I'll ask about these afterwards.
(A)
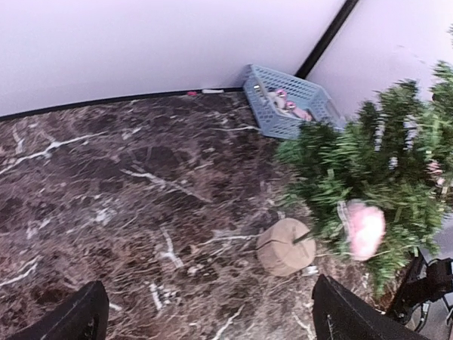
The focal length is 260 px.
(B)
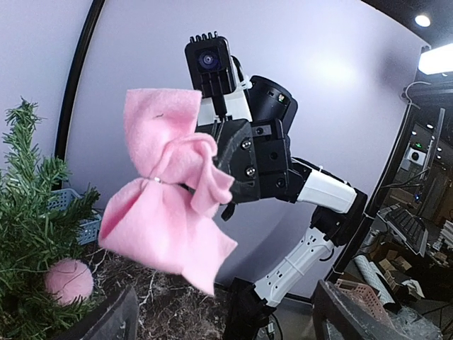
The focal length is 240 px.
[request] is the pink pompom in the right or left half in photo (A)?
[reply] right
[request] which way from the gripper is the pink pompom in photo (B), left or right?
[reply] left
